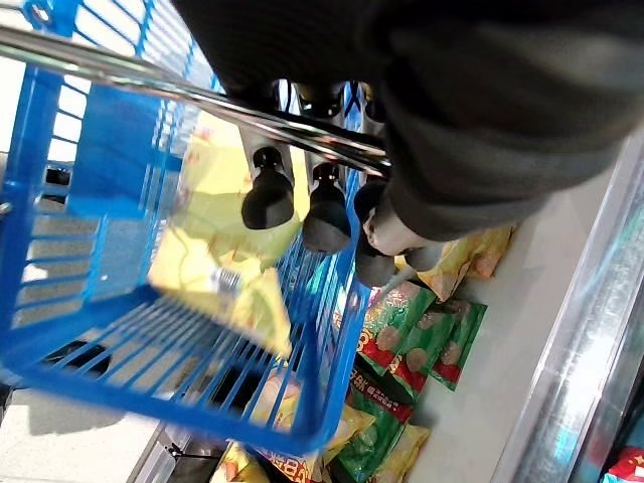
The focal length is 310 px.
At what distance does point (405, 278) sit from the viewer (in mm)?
544

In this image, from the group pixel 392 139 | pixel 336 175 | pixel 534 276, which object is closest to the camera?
pixel 392 139

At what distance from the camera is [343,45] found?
0.199 ft

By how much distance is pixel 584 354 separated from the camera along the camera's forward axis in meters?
0.257

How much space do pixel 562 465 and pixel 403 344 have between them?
27.5 cm

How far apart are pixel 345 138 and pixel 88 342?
0.881 feet

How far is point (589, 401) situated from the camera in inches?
9.82

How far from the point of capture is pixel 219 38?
0.227ft

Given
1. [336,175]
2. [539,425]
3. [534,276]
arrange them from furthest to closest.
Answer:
1. [534,276]
2. [539,425]
3. [336,175]

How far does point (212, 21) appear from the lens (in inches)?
2.54

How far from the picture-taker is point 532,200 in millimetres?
62

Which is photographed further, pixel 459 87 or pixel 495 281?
pixel 495 281

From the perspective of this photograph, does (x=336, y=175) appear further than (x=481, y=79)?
Yes

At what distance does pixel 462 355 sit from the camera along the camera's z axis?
55.5cm

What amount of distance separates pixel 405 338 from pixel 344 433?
174 mm

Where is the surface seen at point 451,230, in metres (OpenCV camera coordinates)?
(0.030, -0.007, 0.076)

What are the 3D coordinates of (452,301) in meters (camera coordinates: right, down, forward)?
(0.221, 0.074, 0.565)

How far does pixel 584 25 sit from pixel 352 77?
0.145 feet

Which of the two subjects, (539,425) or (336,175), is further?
(539,425)

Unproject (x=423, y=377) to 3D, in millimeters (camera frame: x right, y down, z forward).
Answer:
(158, 198, 529)

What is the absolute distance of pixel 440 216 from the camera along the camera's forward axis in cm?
7.2

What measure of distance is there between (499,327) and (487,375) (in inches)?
3.30

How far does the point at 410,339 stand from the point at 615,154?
19.48 inches
